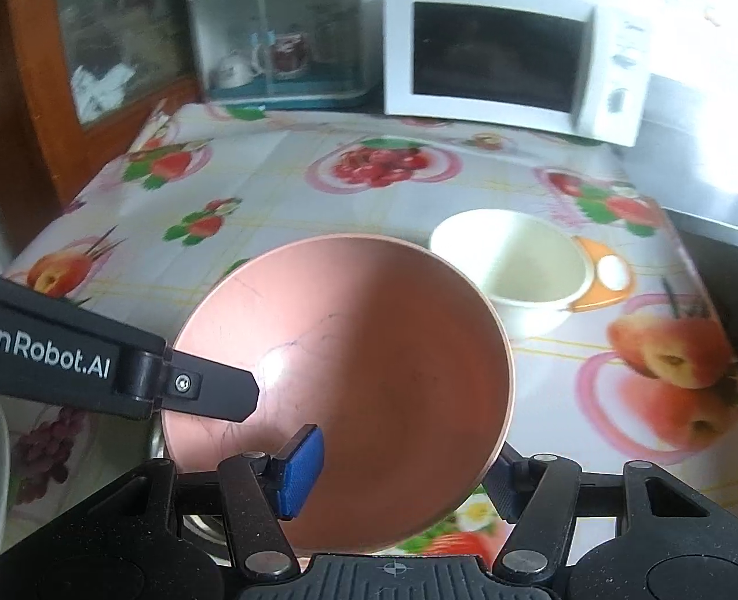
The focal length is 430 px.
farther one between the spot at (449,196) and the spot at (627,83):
spot at (627,83)
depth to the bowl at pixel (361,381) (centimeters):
15
